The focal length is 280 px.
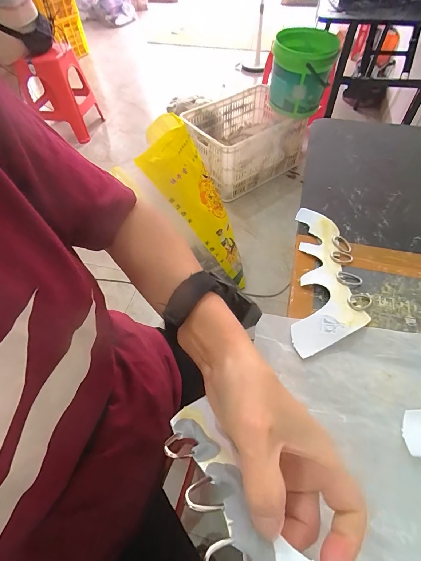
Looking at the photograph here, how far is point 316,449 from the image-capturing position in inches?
6.58

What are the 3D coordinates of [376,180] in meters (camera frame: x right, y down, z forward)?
(0.272, -0.163, 0.462)

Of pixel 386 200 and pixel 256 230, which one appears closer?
pixel 386 200

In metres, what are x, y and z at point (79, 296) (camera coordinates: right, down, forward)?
(-0.103, 0.012, 0.222)

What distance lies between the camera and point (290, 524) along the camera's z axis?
0.550 ft

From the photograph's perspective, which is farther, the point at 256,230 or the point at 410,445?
the point at 256,230

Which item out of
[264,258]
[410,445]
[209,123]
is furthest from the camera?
[209,123]

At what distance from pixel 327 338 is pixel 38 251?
27.6 cm

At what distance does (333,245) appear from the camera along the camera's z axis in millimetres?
384

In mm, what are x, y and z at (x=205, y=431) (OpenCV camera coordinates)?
(-4, 113, 211)

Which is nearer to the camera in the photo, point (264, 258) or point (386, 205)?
point (386, 205)

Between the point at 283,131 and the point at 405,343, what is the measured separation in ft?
4.961

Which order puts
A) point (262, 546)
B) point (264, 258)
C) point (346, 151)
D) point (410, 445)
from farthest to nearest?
point (264, 258) > point (346, 151) > point (410, 445) > point (262, 546)

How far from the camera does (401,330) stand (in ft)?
1.025

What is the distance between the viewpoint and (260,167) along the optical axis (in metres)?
1.559

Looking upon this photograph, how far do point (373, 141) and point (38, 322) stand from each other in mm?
616

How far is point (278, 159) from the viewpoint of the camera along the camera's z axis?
1.628m

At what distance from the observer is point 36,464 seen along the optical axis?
0.197m

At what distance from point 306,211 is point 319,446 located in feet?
1.082

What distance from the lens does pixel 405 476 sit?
0.239 metres

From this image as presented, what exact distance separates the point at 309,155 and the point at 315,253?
25.0 centimetres

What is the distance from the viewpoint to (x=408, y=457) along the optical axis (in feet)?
0.805

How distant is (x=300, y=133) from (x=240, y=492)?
170.2 cm
